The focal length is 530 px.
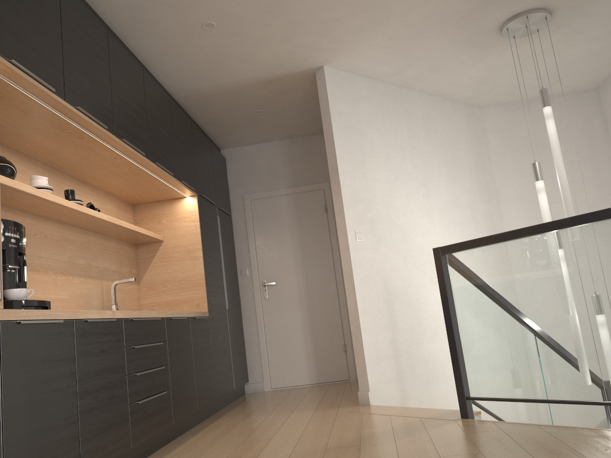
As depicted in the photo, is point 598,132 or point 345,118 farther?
point 598,132

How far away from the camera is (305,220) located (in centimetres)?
580

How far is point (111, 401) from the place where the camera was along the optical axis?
2.68 metres

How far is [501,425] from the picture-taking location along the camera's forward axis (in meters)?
2.78

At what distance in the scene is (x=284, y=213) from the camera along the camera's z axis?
19.1ft

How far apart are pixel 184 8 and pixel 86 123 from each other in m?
1.03

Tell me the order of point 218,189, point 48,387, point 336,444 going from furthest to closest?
point 218,189 > point 336,444 > point 48,387

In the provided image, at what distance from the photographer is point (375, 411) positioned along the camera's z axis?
3.61m

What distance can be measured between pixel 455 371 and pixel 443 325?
1526 mm

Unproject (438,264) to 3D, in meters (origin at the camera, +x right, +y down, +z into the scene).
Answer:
(0.81, 0.21, 3.20)

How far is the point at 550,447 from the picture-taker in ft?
7.47

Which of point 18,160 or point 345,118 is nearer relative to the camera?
point 18,160

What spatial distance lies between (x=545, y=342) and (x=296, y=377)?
3.28m

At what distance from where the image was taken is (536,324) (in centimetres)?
274

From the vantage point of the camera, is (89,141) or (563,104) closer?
(89,141)

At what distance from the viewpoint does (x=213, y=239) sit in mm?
5010

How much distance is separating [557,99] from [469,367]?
3.84 meters

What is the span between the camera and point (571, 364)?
2.60 metres

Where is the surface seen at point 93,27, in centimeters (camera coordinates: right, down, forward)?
(-124, -118, 310)

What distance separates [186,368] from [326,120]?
7.25 feet

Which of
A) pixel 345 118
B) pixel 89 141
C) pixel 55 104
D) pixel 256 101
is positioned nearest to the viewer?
pixel 55 104

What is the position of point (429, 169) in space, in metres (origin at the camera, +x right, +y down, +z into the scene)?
(1.16, -0.55, 4.94)

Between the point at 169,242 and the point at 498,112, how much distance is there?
3.72 m
